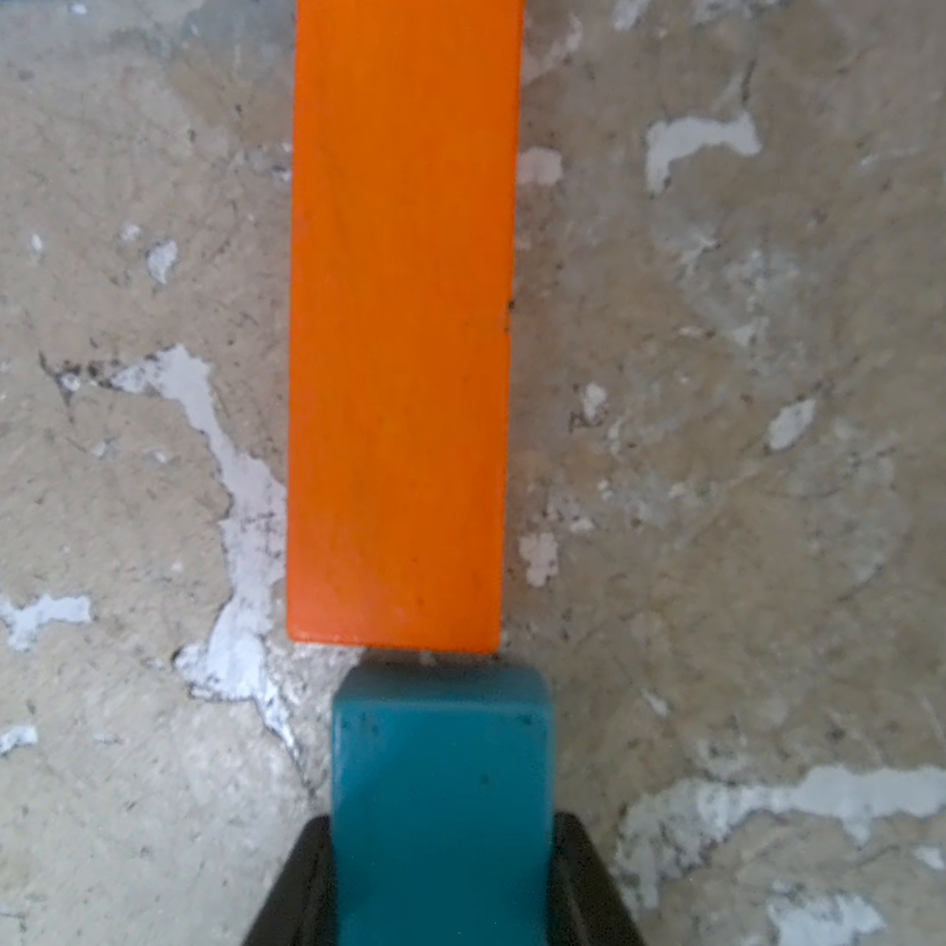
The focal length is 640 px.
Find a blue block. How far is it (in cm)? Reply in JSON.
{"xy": [442, 736], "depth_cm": 8.3}
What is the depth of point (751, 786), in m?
0.10
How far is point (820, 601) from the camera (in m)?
0.09
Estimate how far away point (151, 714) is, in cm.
10.4
